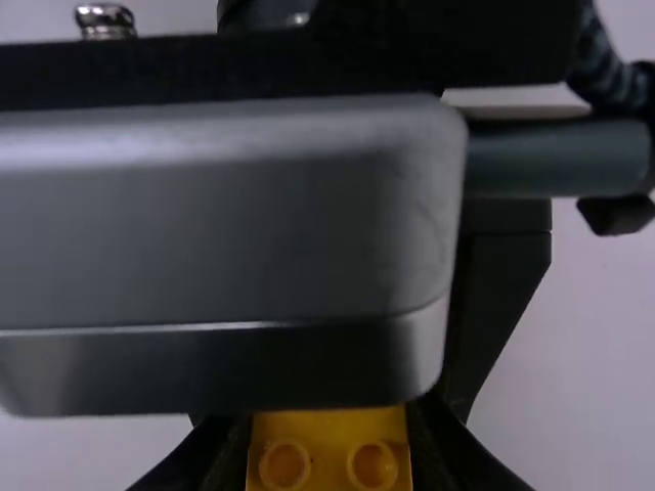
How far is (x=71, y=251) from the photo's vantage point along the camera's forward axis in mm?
34

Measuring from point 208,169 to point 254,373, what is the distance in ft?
0.076

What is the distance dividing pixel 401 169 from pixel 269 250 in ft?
0.042

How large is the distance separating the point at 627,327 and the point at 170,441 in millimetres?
164

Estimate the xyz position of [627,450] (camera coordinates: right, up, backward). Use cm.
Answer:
(9.5, -6.4, -12.6)

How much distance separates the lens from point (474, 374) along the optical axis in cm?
9.3

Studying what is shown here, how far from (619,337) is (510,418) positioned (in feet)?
0.165

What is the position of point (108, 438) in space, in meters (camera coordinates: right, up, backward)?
(-0.075, -0.064, -0.135)

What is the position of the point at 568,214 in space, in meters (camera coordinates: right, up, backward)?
(0.096, 0.014, -0.160)

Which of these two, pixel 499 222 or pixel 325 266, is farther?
pixel 499 222

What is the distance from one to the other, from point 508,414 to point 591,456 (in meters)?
0.027

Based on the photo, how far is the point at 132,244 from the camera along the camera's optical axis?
3.4cm

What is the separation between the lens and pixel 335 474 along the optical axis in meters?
0.081

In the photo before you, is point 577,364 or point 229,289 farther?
point 577,364

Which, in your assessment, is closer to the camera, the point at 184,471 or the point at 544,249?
the point at 184,471

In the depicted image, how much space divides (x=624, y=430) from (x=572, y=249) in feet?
0.210

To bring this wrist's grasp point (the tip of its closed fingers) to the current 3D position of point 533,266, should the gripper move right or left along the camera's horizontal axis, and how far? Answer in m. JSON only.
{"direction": "right", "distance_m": 0.041}

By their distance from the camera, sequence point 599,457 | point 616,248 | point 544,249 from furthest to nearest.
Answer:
point 616,248
point 599,457
point 544,249

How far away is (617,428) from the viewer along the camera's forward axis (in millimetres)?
129

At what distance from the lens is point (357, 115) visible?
0.101ft

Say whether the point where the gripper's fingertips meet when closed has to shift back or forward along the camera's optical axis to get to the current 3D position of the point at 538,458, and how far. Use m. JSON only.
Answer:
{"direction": "forward", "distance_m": 0.032}

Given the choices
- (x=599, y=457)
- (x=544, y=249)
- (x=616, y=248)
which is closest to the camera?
(x=544, y=249)

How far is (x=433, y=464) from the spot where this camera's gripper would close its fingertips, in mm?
33

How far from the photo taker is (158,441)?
134mm

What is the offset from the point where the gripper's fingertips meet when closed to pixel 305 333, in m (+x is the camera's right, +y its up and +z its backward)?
(-0.003, 0.027, 0.055)

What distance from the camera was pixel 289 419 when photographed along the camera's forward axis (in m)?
0.087

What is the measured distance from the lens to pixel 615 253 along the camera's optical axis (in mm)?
152
